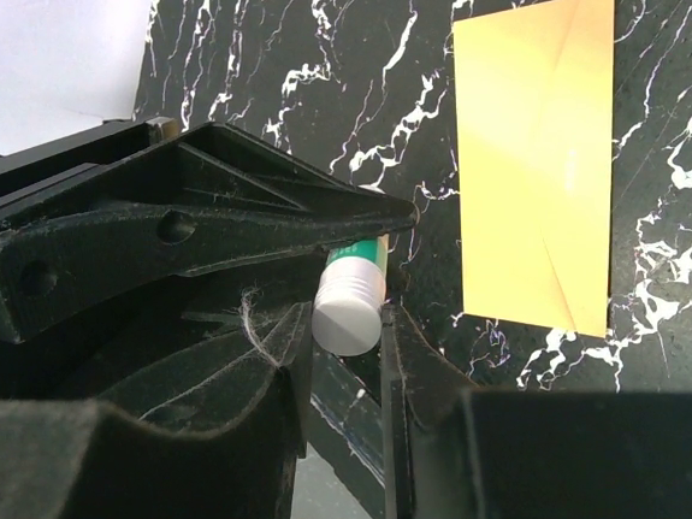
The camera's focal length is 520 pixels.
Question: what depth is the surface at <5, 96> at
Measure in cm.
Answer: 62.7 cm.

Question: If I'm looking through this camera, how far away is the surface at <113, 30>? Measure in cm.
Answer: 65.1 cm.

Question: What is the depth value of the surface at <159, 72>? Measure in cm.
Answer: 63.5 cm.

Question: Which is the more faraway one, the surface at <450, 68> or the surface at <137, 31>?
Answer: The surface at <137, 31>.

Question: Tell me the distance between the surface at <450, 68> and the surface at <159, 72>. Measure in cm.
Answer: 40.2 cm.

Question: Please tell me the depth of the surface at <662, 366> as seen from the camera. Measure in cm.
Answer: 32.6 cm.

